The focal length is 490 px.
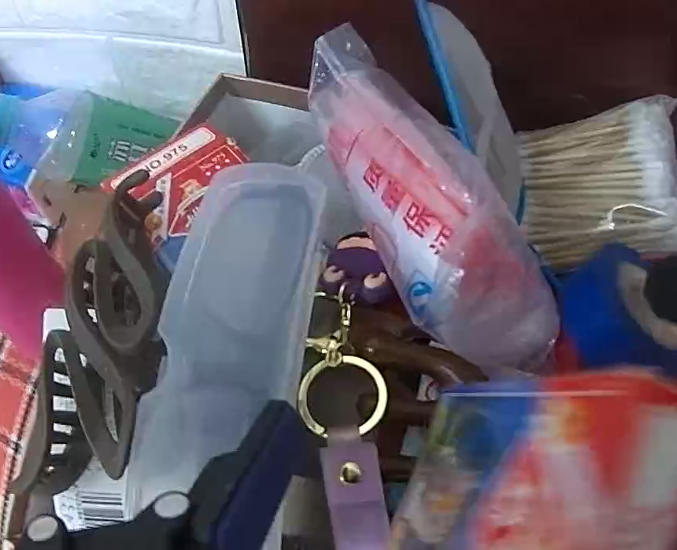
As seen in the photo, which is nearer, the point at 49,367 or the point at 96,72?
the point at 49,367

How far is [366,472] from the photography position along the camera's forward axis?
0.137 meters

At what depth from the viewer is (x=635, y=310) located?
13.0 cm

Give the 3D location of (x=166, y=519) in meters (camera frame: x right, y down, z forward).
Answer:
(-0.034, 0.044, 0.077)

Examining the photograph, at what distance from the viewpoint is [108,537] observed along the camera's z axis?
2.97 inches

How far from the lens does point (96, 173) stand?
0.291 m

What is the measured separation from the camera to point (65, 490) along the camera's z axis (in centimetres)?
15.5

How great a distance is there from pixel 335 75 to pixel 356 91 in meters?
0.017

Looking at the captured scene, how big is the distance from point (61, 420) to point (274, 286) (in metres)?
0.096

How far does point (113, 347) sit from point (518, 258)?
4.87 inches

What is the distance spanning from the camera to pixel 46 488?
0.490ft

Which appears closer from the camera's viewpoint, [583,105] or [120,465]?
[120,465]

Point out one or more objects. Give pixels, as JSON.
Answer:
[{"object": "overfull box", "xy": [248, 93]}, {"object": "blurred red carton", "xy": [563, 548]}]

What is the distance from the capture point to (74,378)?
0.143 metres

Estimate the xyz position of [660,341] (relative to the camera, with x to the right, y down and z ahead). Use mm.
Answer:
(100, 21, 127)

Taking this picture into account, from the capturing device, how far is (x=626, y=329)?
4.98 inches

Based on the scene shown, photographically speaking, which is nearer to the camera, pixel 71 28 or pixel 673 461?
pixel 673 461

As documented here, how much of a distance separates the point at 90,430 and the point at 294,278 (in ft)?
0.274
